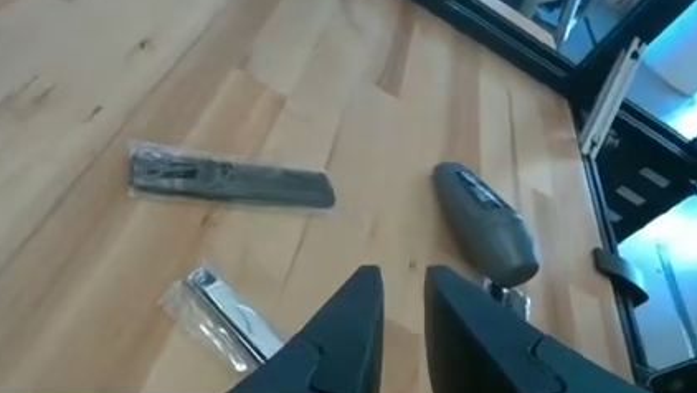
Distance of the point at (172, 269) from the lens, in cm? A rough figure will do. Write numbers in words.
Twenty-seven centimetres.
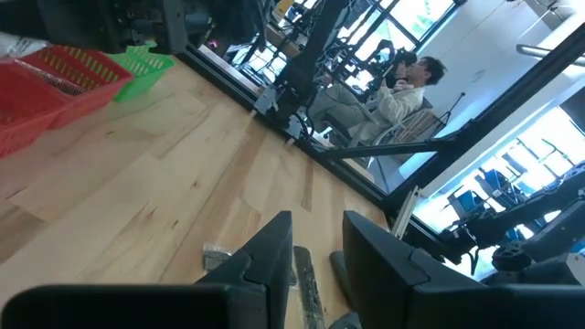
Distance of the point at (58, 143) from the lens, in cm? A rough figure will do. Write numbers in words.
Thirty centimetres.
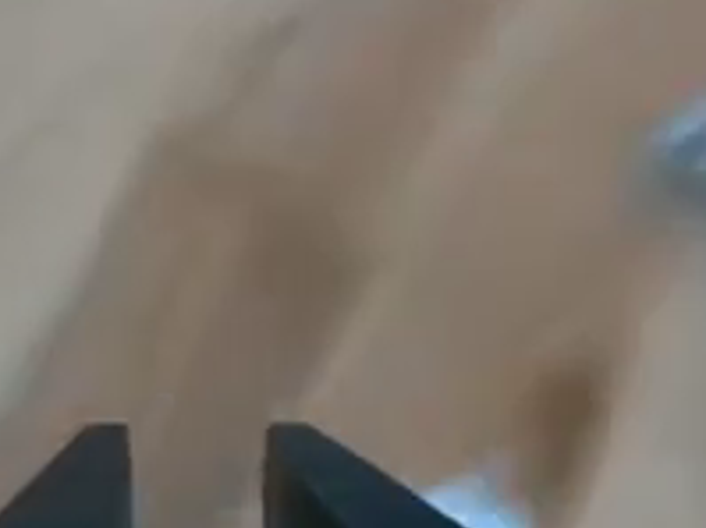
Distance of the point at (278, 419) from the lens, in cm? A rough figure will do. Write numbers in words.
Seventeen centimetres.
